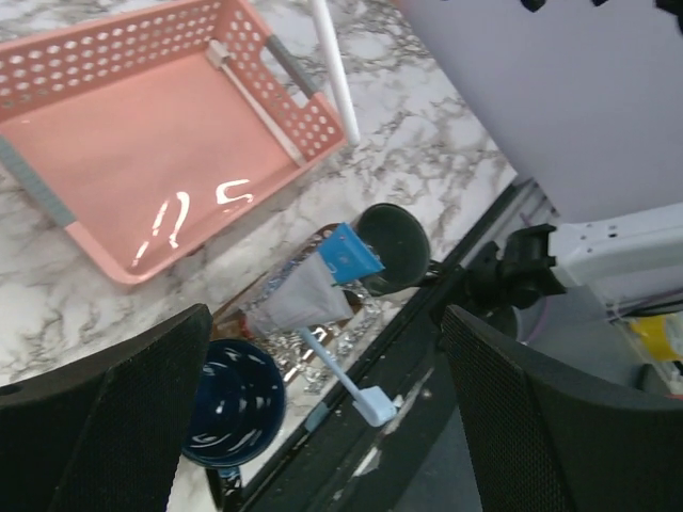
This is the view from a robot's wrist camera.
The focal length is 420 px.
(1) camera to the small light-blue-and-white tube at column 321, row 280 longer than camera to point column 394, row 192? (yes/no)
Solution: no
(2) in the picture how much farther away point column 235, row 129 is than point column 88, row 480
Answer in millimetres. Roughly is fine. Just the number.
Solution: 416
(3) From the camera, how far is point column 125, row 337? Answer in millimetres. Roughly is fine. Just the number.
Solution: 373
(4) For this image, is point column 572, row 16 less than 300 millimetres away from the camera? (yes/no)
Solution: no
